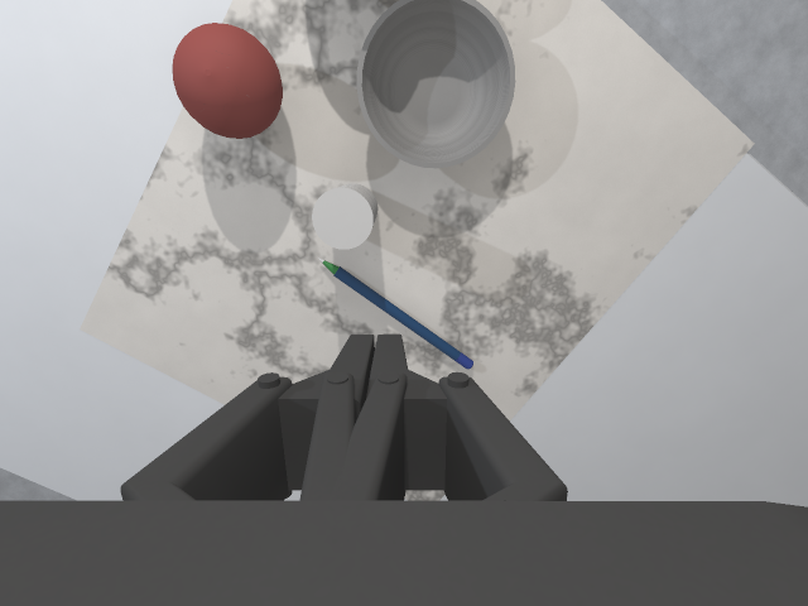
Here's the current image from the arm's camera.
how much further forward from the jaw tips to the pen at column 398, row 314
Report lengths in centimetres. Around 16.6 cm to go.
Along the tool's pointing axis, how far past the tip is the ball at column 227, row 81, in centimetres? Something like 11.3 cm.
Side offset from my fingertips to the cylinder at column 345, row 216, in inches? 1.0 in left or so.
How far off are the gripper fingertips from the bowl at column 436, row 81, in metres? I'd put it at 0.204 m.
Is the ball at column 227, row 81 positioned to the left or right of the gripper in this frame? The answer is left.
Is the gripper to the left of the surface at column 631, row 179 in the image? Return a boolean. true
